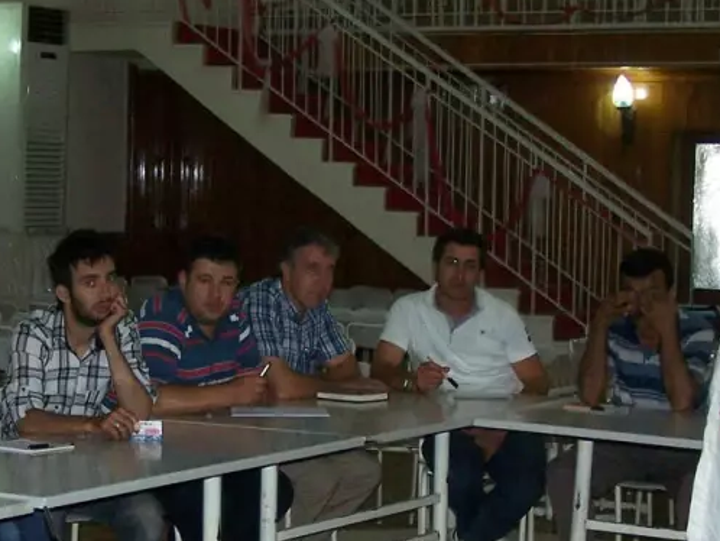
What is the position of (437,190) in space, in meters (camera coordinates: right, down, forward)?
(0.51, -0.53, 11.31)

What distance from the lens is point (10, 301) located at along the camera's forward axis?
9.76 m

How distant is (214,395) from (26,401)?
0.65 m

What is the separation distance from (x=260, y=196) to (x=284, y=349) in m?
7.97

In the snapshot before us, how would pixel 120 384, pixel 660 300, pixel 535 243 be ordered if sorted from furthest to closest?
1. pixel 535 243
2. pixel 660 300
3. pixel 120 384

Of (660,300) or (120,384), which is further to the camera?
(660,300)

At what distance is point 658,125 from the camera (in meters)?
12.9

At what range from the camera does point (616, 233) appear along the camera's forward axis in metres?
11.0

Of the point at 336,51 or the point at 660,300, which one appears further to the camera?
the point at 336,51

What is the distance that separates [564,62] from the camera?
1173 centimetres

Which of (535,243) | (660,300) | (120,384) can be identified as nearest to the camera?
(120,384)

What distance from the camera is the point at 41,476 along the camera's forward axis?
13.3 ft

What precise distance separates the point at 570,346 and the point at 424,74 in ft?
11.8

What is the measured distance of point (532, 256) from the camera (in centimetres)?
1098

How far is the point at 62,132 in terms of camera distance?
40.2ft

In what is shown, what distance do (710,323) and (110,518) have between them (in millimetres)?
2326

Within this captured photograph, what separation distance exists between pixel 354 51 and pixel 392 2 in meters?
1.04

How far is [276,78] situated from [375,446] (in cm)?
695

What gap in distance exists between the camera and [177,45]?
39.1 ft

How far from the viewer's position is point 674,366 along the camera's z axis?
5.68 meters

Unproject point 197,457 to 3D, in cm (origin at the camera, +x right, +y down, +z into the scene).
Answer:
(-42, 49, 441)

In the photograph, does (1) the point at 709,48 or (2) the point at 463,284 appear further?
(1) the point at 709,48

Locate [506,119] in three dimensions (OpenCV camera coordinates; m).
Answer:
(1.00, -1.02, 11.64)
